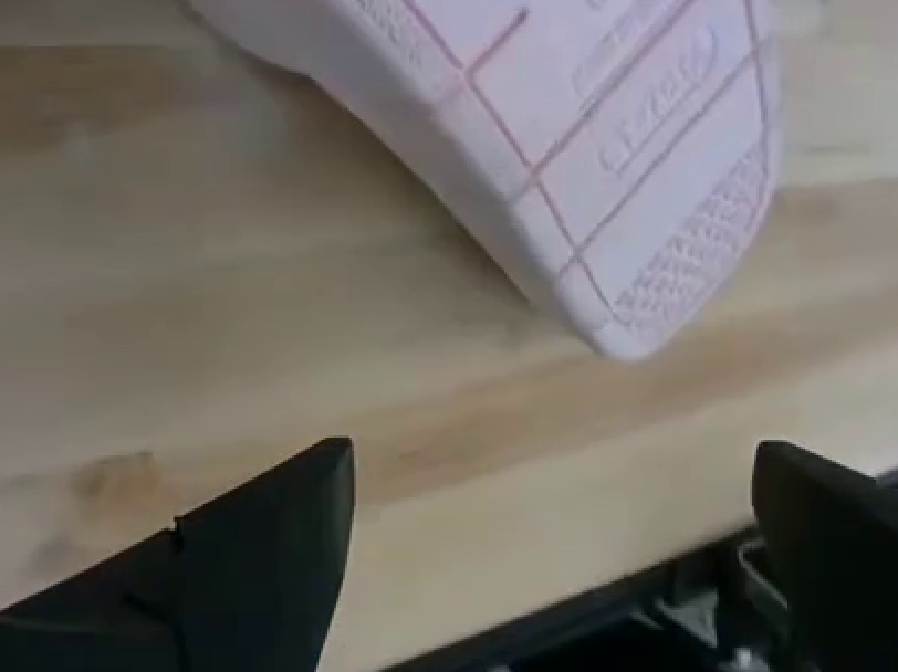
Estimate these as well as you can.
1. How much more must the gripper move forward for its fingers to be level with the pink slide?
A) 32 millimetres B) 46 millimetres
B
